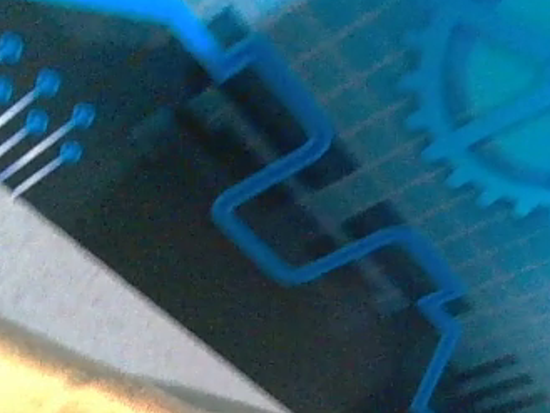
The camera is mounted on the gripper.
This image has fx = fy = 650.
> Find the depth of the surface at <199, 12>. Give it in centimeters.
Approximately 50.4 cm
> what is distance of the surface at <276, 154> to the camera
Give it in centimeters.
Approximately 57.4 cm
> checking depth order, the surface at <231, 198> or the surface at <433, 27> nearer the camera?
The surface at <433, 27>
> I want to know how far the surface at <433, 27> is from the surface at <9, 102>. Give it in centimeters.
Approximately 35.4 cm
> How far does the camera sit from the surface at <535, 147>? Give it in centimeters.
Approximately 53.4 cm
